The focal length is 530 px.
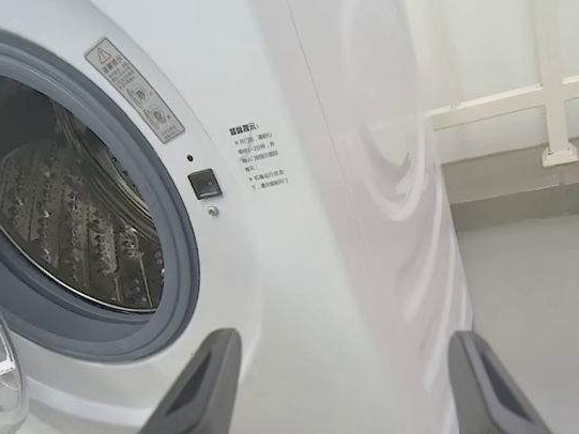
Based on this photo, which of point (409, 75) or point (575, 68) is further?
point (575, 68)

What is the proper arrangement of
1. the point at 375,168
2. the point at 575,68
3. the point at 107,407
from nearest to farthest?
the point at 375,168 → the point at 107,407 → the point at 575,68

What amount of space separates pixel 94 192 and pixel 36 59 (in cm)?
36.0

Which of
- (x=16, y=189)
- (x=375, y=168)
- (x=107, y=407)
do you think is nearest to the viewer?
(x=375, y=168)

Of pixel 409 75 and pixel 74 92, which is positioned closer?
pixel 74 92

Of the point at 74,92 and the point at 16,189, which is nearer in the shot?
the point at 74,92

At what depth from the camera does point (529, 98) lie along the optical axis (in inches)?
45.90

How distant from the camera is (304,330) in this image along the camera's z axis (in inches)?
17.03

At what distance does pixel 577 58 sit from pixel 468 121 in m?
0.256

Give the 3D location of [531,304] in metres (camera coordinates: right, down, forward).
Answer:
(0.414, 0.148, 0.871)

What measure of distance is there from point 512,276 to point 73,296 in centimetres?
74.9

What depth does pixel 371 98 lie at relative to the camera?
51.1 cm

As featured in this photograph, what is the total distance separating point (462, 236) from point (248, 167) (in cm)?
89.6

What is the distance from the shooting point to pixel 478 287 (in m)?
0.975

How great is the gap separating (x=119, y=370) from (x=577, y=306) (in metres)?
0.704

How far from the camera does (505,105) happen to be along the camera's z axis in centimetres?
119.1

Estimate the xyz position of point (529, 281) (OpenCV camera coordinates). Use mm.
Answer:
(436, 116, 931)

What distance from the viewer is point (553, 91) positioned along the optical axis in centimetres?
114.4

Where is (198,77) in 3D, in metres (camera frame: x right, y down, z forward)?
(-0.059, -0.089, 0.368)

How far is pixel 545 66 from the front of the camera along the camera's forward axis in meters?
1.134

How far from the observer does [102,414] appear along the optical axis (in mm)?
608

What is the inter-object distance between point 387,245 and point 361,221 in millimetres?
69

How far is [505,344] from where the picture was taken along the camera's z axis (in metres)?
0.802
